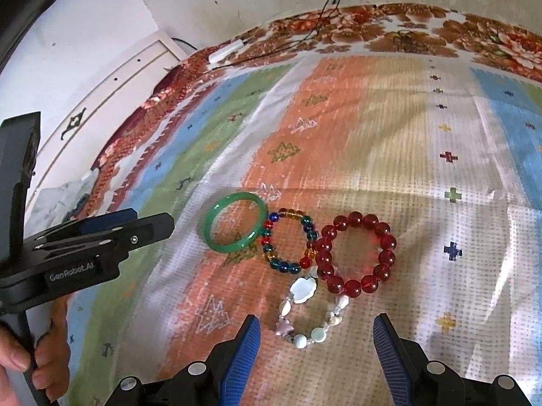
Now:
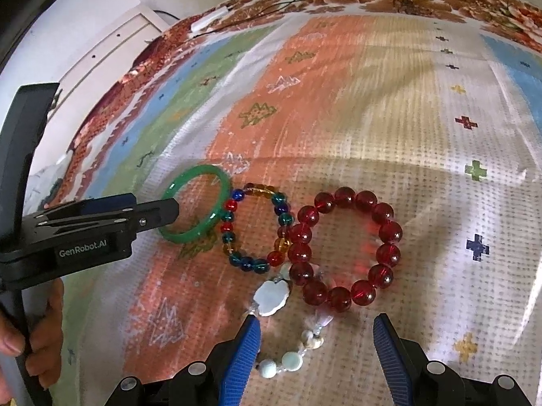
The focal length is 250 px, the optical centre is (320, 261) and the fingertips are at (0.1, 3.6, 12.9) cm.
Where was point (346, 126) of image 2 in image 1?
[355, 165]
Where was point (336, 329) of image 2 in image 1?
[351, 311]
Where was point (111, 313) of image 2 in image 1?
[157, 309]
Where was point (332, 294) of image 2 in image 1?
[348, 285]
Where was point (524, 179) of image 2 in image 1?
[492, 198]
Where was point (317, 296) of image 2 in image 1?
[337, 286]
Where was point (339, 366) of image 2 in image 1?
[354, 337]
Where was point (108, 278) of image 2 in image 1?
[153, 281]
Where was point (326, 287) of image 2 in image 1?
[343, 280]
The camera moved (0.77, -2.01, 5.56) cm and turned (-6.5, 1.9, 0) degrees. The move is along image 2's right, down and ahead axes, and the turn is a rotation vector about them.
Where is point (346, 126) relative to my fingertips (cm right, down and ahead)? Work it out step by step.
Same point in image 1: (355, 165)
Lens distortion: too large to triangulate
Depth ≈ 17.5 cm
Right of the camera ≈ 2.0 cm
Down from the camera ≈ -10.6 cm
Offset = (right, down, depth) - fingertips = (2.0, -10.6, 17.5) - (0.1, 3.6, 12.9) = (1.9, -14.2, 4.6) cm
Between the fingers? no
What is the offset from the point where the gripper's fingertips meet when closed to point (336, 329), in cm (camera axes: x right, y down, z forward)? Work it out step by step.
Same point in image 1: (351, 311)
Lens distortion: small
Without the rotation = (351, 311) rotated by (6.5, -1.9, 0) degrees = (342, 282)
Disparity in y = 282 - 329 = -47 px
Pixels from centre = 282 - 261 = 21 px
Depth = (focal length × move down - pixels from centre × move ahead) / disparity = (250 × (-2.01) - 21 × 5.56) / (-47) = (-502.5 - 116.76) / (-47) = -619.26 / (-47) = 13.2 cm
Right of the camera = (x - centre x) × depth / focal length = (336 - 320) × 13.2 / 250 = 0.8 cm
Down from the camera = (y - centre y) × depth / focal length = (329 - 261) × 13.2 / 250 = 3.6 cm
Offset = (right, down, depth) - fingertips = (0.8, 3.6, 13.2) - (0.1, 3.6, 12.9) = (0.7, 0.0, 0.3) cm
Between the fingers? yes
